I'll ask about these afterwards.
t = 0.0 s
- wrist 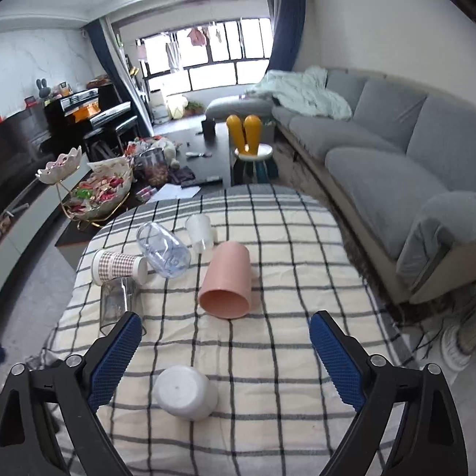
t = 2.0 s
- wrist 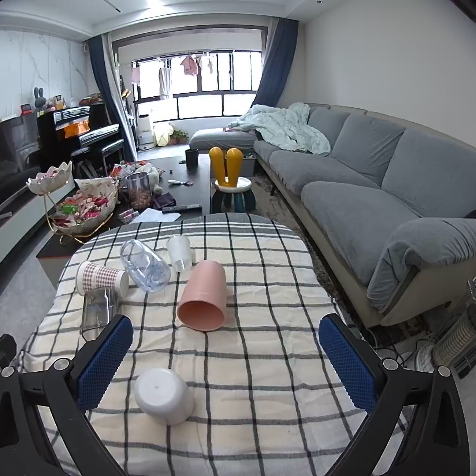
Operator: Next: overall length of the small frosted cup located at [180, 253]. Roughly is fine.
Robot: Approximately 80 mm.
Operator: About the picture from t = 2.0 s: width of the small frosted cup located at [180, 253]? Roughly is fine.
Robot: Approximately 46 mm.
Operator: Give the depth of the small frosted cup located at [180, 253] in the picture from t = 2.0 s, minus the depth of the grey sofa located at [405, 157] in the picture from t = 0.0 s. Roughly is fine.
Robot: -428 mm.
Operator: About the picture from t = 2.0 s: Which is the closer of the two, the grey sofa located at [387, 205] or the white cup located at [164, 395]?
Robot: The white cup.
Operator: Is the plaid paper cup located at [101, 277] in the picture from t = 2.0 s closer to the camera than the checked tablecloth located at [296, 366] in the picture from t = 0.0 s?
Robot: No.
